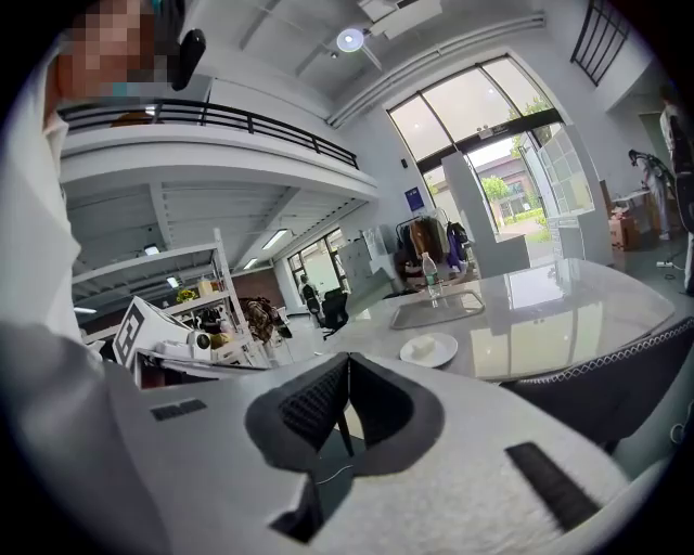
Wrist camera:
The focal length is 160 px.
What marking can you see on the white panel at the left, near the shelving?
It has a bold black-and-white square pattern, like a printed marker.
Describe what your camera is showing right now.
A fisheye view past a gripper shows a glossy pale table with a bottle, a tray and a white plate on it, in a large white room with a railed upper level, clothes on a rack, shelving and tall windows.
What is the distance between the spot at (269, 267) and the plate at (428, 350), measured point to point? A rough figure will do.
About 604 centimeters, straight-line.
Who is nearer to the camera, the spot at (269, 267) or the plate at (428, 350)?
I'd say the plate at (428, 350).
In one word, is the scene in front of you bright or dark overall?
Bright
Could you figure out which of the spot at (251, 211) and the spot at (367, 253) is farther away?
The spot at (367, 253) is farther.
